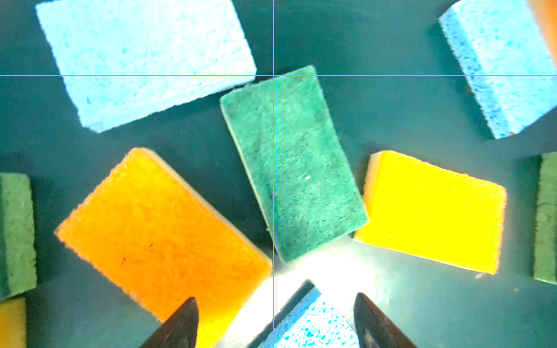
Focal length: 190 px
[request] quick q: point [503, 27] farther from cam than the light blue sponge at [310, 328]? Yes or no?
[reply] yes
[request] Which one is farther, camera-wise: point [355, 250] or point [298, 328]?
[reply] point [355, 250]
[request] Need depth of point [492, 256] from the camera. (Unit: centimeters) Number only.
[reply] 15.9
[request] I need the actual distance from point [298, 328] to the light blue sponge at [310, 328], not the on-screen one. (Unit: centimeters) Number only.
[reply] 0.9
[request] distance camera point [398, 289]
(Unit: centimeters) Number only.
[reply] 16.6
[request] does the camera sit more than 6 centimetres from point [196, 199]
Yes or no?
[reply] yes
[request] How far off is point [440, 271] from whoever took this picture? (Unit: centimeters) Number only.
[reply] 17.3
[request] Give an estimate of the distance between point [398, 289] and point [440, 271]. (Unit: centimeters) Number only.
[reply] 4.4
